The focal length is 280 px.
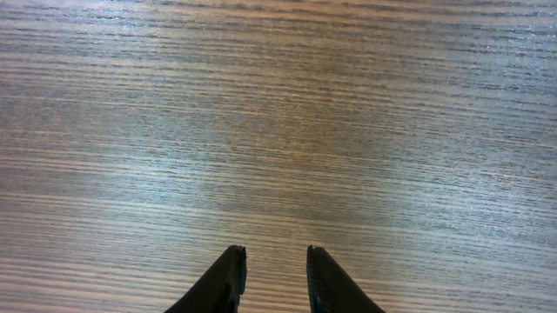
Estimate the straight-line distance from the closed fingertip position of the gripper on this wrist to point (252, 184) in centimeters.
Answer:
3.6

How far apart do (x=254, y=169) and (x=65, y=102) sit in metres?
0.08

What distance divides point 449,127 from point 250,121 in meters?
0.07

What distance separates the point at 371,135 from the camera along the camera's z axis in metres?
0.11

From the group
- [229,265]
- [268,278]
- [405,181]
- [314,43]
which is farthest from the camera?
[268,278]

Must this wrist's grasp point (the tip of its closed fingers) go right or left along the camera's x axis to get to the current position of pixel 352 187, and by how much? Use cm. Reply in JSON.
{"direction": "right", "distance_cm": 3.2}

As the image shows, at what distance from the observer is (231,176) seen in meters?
0.12

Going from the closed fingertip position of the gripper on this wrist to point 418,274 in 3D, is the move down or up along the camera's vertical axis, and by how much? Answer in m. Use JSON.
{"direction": "down", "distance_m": 0.024}

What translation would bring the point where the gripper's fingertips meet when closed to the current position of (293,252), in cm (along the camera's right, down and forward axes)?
(0.9, 1.3, 4.3)

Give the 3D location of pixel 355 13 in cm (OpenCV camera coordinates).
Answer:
(2.5, -4.5, 9.0)

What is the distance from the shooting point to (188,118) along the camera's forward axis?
0.361 feet

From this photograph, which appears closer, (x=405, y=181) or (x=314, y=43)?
(x=314, y=43)

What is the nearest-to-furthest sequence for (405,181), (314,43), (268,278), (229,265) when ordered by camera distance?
1. (229,265)
2. (314,43)
3. (405,181)
4. (268,278)

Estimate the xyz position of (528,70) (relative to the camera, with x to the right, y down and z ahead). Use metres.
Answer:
(0.085, -0.028, 0.094)

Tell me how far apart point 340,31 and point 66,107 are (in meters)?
0.11

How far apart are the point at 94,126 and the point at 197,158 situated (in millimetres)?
43

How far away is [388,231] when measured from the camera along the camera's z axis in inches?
5.04

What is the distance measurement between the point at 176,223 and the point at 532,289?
177 mm

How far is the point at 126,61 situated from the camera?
102mm

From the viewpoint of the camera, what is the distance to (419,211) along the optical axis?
0.12m

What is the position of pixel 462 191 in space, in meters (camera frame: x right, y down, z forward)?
(0.077, 0.015, 0.116)

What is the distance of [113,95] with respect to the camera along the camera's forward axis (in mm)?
108

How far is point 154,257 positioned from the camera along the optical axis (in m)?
0.15

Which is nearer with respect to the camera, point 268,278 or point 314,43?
point 314,43

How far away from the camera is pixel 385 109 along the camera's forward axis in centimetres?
10.3

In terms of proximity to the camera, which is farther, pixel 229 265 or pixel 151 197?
pixel 151 197

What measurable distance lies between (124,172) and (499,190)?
15.9cm
